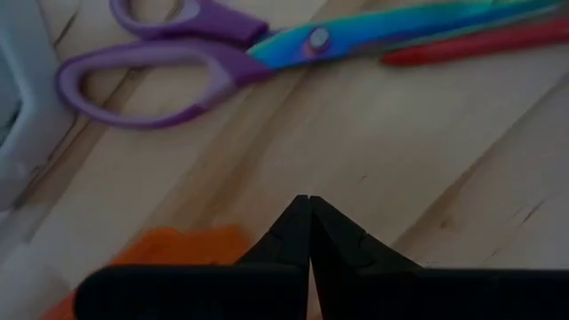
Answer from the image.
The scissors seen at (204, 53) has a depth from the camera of 12.1 cm.
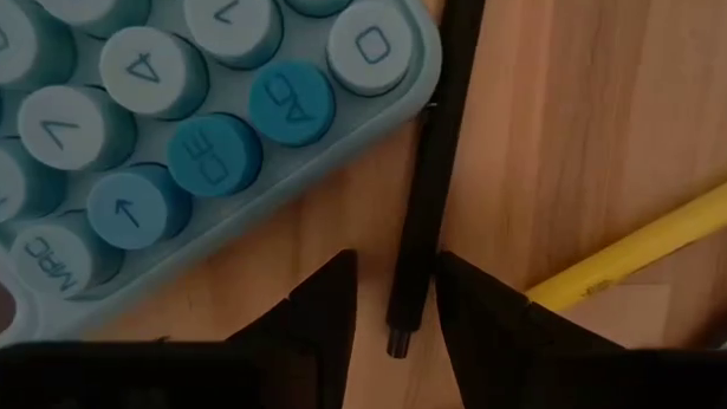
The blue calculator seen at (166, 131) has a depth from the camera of 7.4 cm.
